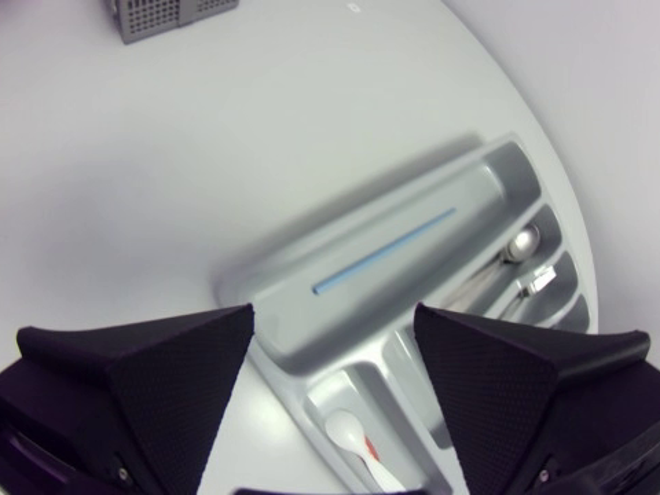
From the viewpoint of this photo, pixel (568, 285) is 30.8 centimeters away.
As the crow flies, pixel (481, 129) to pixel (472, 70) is 12.9 centimeters.
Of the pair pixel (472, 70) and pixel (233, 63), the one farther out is pixel (472, 70).
